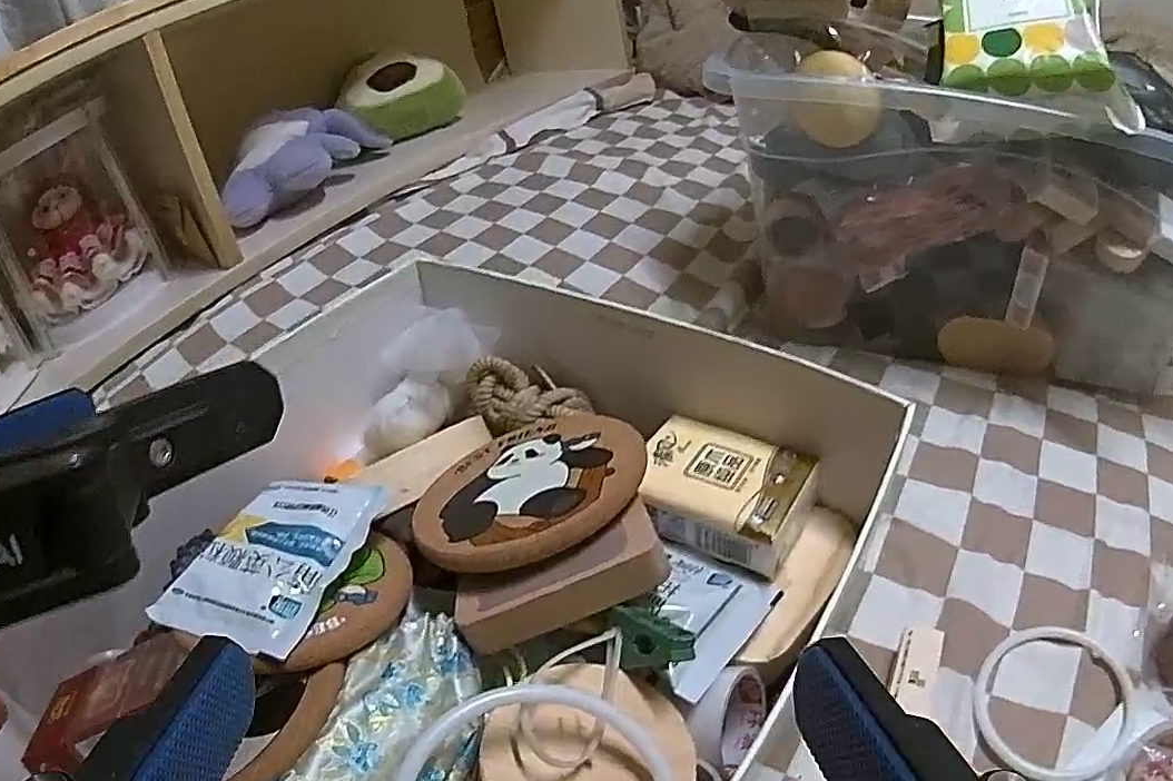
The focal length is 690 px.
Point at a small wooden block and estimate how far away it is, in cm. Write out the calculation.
Pixel: (511, 608)
Endpoints: (458, 627), (658, 538)
Span in pixels = sqrt((658 - 458)^2 + (627 - 538)^2) = 219 px
Real span: about 7.2 cm
Depth = focal length * real span / span in pixels = 690 * 7.2 / 219 = 22.7 cm
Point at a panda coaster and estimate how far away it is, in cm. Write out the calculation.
Pixel: (554, 482)
Endpoints: (414, 542), (644, 448)
Span in pixels = sqrt((644 - 414)^2 + (542 - 448)^2) = 248 px
Real span: about 9.3 cm
Depth = focal length * real span / span in pixels = 690 * 9.3 / 248 = 25.9 cm
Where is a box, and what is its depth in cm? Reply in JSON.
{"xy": [1024, 216], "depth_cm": 31.6}
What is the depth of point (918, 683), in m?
0.232
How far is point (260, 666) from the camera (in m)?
0.205
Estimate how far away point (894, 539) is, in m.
0.311
